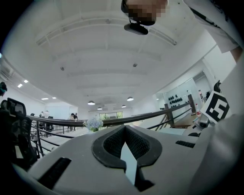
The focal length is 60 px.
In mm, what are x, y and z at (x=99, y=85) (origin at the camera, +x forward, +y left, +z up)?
(3890, 1666, 774)

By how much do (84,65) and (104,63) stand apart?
99.6 cm

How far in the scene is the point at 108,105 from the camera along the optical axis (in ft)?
18.810

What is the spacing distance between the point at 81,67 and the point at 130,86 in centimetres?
345.2

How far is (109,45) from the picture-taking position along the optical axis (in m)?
1.704

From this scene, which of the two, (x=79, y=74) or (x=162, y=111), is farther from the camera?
(x=79, y=74)

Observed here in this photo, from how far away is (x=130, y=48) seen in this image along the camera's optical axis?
1.919 m

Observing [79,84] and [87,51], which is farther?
[79,84]

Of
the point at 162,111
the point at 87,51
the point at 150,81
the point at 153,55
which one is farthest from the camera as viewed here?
the point at 150,81

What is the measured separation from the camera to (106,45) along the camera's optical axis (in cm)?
167.9

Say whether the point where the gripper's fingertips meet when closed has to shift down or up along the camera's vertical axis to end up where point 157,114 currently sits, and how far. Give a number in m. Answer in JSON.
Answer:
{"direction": "down", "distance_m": 0.273}

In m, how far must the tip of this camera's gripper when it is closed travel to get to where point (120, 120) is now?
0.659

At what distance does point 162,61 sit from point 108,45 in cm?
282.1

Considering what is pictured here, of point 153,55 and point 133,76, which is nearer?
point 153,55

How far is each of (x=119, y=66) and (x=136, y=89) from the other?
9.511 feet

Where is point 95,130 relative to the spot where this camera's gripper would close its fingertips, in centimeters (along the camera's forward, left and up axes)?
(23.9, 20.5, -18.2)

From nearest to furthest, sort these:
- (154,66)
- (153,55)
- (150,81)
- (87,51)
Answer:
(87,51) → (153,55) → (154,66) → (150,81)

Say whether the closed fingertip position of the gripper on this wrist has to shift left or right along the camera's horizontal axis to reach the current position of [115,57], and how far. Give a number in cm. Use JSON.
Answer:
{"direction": "left", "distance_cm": 37.1}

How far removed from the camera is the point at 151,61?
99.64 inches

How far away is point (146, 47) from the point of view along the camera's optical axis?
1.851m

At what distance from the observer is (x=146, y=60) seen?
249.7cm

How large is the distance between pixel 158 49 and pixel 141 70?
145.9 cm

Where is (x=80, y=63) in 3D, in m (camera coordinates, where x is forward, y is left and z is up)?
(2.123, 1.997, 1.553)

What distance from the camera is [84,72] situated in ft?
8.639

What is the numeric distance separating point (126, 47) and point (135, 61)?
837mm

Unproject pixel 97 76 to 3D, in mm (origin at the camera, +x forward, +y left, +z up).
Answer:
(3079, 1491, 1163)

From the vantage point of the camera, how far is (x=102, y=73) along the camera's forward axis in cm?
296.2
